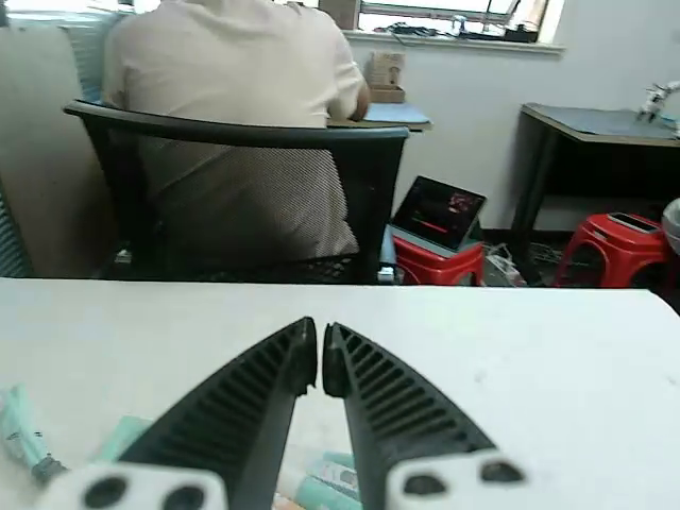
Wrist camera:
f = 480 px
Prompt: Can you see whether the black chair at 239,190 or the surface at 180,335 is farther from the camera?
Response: The black chair at 239,190.

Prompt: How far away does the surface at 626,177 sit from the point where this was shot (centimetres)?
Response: Approximately 202.8 centimetres.

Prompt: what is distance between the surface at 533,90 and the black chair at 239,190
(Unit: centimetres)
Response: Approximately 168.1 centimetres.

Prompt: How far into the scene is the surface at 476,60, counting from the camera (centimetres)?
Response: Approximately 194.8 centimetres.

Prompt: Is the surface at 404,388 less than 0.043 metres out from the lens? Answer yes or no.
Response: No.

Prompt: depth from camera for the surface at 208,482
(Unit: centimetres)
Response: Approximately 7.3 centimetres.

